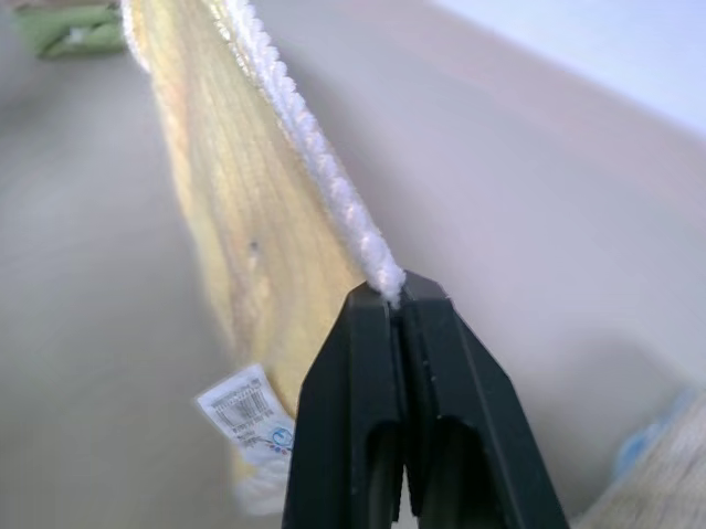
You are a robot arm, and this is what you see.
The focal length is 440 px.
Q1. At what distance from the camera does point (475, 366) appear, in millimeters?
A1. 67

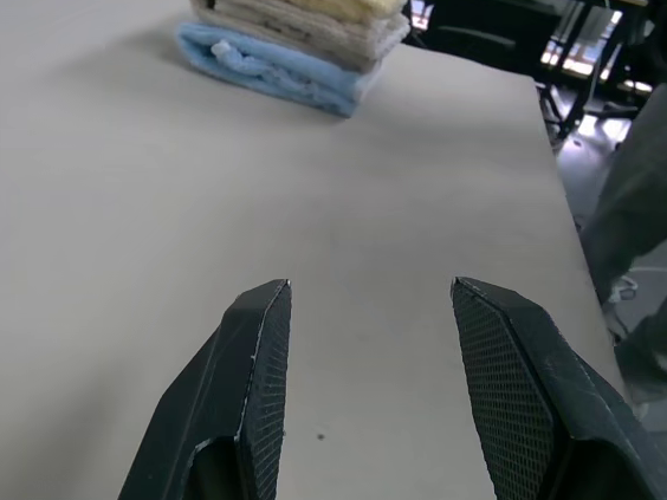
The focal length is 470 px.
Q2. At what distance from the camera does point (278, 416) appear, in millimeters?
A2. 81

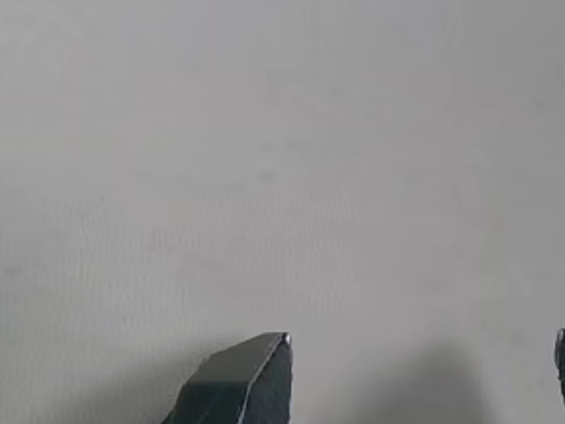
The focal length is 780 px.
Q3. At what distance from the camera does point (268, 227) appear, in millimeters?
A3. 123

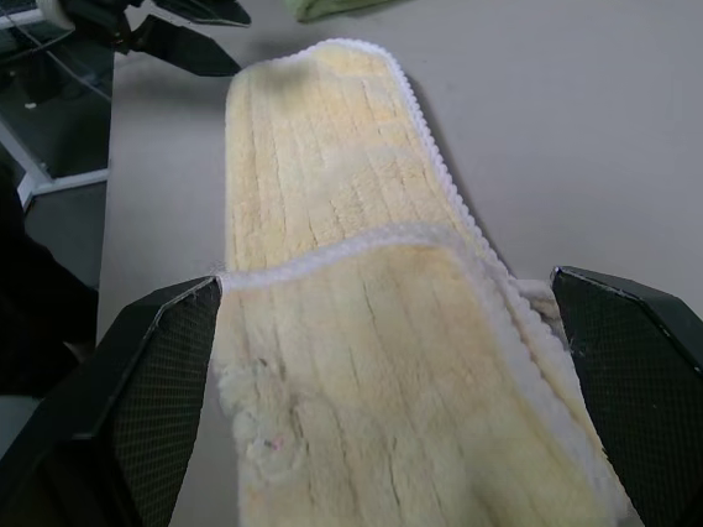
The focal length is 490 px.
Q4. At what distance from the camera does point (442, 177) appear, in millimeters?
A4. 253

